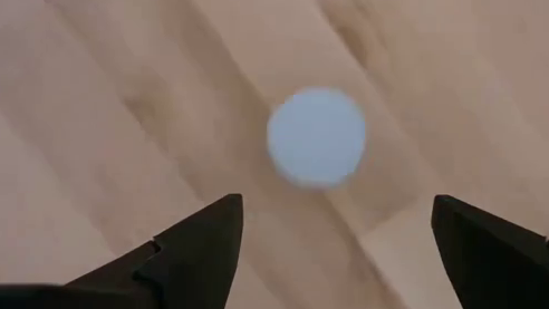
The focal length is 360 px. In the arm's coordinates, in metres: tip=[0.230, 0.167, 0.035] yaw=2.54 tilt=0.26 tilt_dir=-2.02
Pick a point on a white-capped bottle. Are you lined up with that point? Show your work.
White-capped bottle: at (316, 136)
Where the gripper would land: (338, 179)
Gap right in the image: about -0.008 m
Gap up in the image: about 0.022 m
Image right, in the arm's axes = (cos(yaw), sin(yaw)) = (cos(2.54), sin(2.54)) = (-0.824, 0.566)
Image up, in the arm's axes = (-sin(yaw), cos(yaw)) = (-0.566, -0.824)
Move = gap right * image right + gap up * image up = -0.008 * (-0.824, 0.566) + 0.022 * (-0.566, -0.824) = (-0.006, -0.023) m
Goal = tip + move = (0.230, 0.167) + (-0.006, -0.023) = (0.224, 0.144) m
Length of the move = sqrt((-0.006)^2 + (-0.023)^2) = 0.024 m
Lined up (within 0.02 m)? 0.024 >= 0.02, so no
